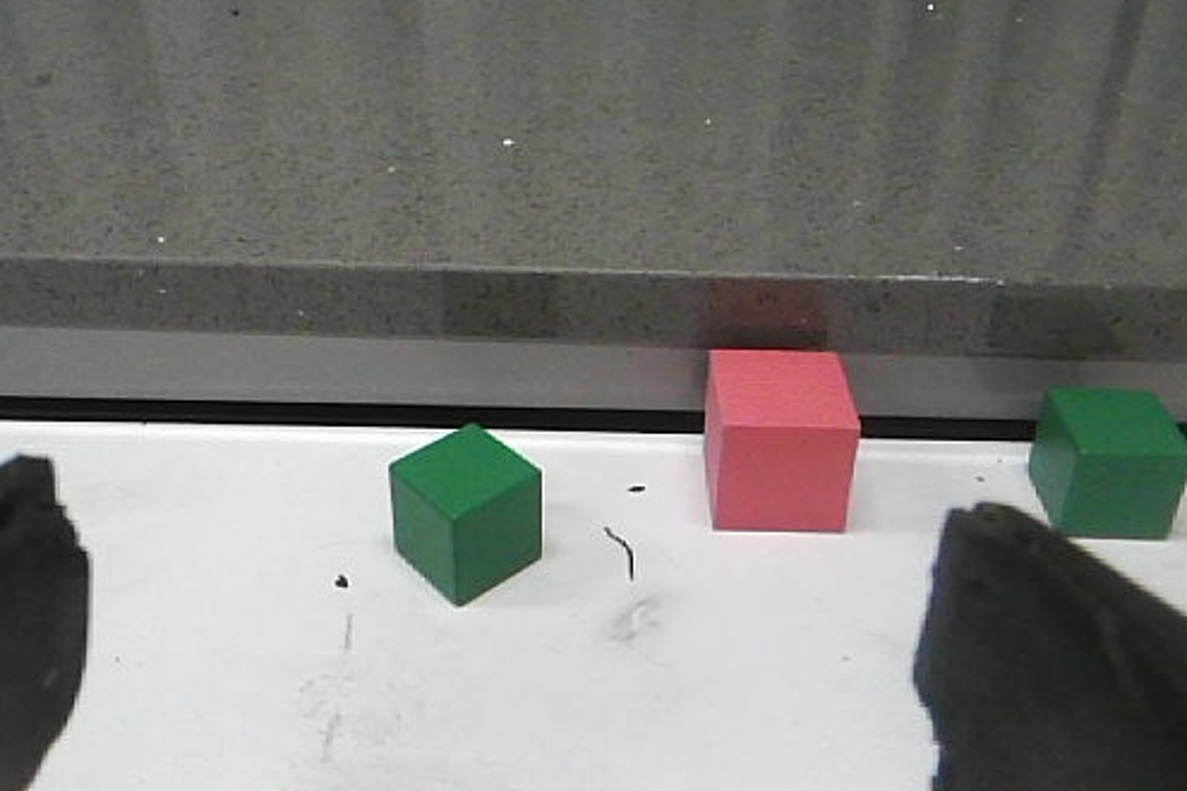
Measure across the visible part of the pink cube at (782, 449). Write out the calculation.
Physical size ≈ 8.1 cm
Endpoints: (782, 351), (782, 528)
Size in the image = 528 - 351 = 177 px
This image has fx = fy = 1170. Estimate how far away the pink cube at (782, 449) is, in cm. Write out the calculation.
Depth = focal length · physical size / size in the image = 1170 · 8.1 / 177 = 53.5 cm
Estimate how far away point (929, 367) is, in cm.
56.9
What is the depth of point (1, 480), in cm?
8.9
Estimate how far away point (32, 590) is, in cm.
9.1
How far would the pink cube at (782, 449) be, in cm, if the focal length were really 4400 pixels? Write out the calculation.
Depth = focal length · physical size / size in the image = 4400 · 8.1 / 177 = 201.4 cm
